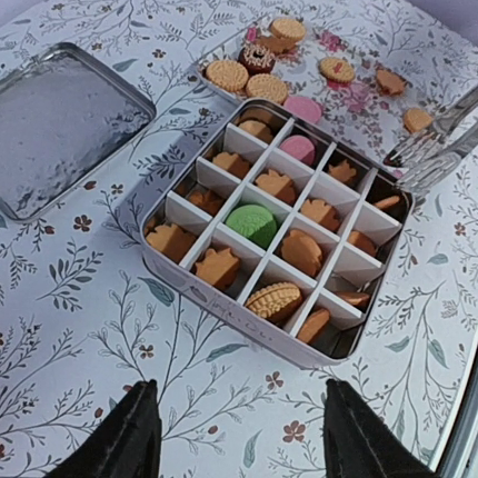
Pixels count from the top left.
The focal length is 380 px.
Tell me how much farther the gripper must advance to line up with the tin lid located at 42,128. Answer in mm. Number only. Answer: 288
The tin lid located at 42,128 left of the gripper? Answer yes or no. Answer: yes
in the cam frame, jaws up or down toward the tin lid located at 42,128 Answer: up
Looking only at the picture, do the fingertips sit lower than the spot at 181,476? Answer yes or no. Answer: no
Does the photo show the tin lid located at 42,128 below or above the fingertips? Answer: above
